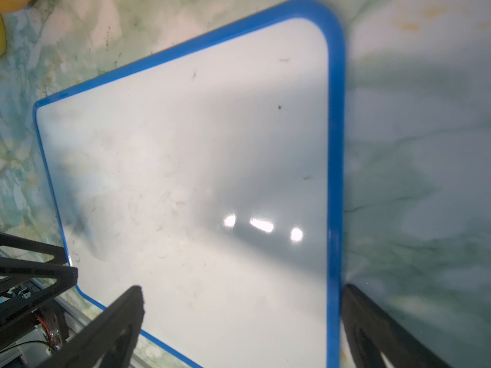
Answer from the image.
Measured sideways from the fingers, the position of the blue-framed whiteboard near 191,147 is one inch to the left.
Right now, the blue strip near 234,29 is five inches from the gripper tips.
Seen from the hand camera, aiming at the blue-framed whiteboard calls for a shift up.
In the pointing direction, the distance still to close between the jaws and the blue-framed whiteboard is two inches.
